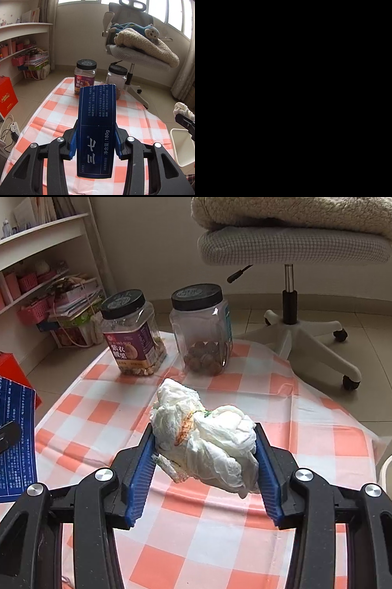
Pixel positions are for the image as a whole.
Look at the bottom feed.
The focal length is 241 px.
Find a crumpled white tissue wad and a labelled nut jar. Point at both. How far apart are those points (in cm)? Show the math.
Crumpled white tissue wad: pixel (206, 440), depth: about 9.3 cm
Labelled nut jar: pixel (132, 334), depth: about 43.8 cm
Gap in the image plane: about 17.0 cm
Depth gap = 43.8 - 9.3 = 34.5 cm
Total distance = sqrt(gap in the image plane^2 + depth gap^2) = sqrt(17.0^2 + 34.5^2) = 38.5 cm
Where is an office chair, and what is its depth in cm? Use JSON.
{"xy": [291, 238], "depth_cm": 38.6}
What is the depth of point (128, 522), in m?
0.06
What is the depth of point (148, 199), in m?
1.00
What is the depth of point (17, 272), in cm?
99.2
